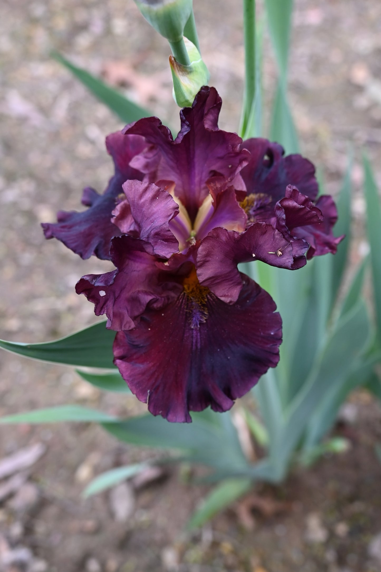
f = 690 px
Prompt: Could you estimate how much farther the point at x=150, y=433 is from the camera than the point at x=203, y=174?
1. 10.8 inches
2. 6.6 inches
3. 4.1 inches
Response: 3

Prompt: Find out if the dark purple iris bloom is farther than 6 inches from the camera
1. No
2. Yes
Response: 2

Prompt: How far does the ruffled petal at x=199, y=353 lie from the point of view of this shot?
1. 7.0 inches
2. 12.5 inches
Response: 2

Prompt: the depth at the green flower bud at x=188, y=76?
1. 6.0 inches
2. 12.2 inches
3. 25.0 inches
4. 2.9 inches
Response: 2

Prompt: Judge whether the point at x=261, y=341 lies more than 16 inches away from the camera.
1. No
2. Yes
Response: 1

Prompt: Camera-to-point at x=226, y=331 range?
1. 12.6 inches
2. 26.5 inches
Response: 1

